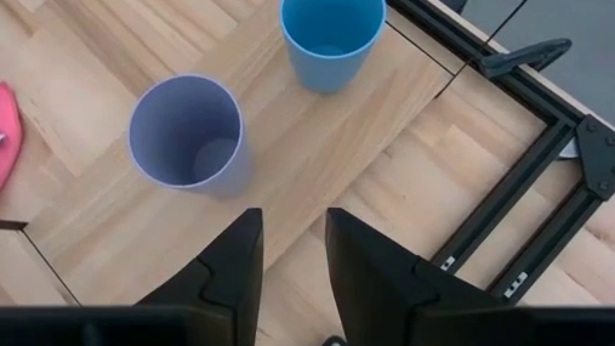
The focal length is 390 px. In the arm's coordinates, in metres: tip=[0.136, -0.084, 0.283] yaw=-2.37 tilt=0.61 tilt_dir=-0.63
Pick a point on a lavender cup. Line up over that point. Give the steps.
Lavender cup: pixel (188, 148)
Where the gripper would land: (307, 244)
Gap right in the picture ≈ -0.107 m
Gap up in the picture ≈ 0.083 m
Picture right, in the arm's axes = (cos(yaw), sin(yaw)) = (cos(-2.37), sin(-2.37)) = (-0.717, -0.697)
Picture up, in the arm's axes = (-sin(yaw), cos(yaw)) = (0.697, -0.717)
Move = gap right × picture right + gap up × picture up = -0.107 × (-0.717, -0.697) + 0.083 × (0.697, -0.717) = (0.135, 0.015) m
Goal = tip + move = (0.136, -0.084) + (0.135, 0.015) = (0.271, -0.069) m
Length of the move = √(0.135² + 0.015²) = 0.136 m
Lined up before moving (within 0.02 m)? 0.136 ≥ 0.02, so no
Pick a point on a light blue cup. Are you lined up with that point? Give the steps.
Light blue cup: pixel (334, 6)
Where the gripper would land: (307, 244)
Gap right in the picture ≈ 0.026 m
Gap up in the picture ≈ 0.198 m
Picture right, in the arm's axes = (cos(yaw), sin(yaw)) = (cos(-2.37), sin(-2.37)) = (-0.717, -0.697)
Picture up, in the arm's axes = (-sin(yaw), cos(yaw)) = (0.697, -0.717)
Move = gap right × picture right + gap up × picture up = 0.026 × (-0.717, -0.697) + 0.198 × (0.697, -0.717) = (0.119, -0.160) m
Goal = tip + move = (0.136, -0.084) + (0.119, -0.160) = (0.255, -0.244) m
Length of the move = √(0.119² + (-0.160)²) = 0.199 m
Lined up (within 0.02 m)? 0.199 ≥ 0.02, so no
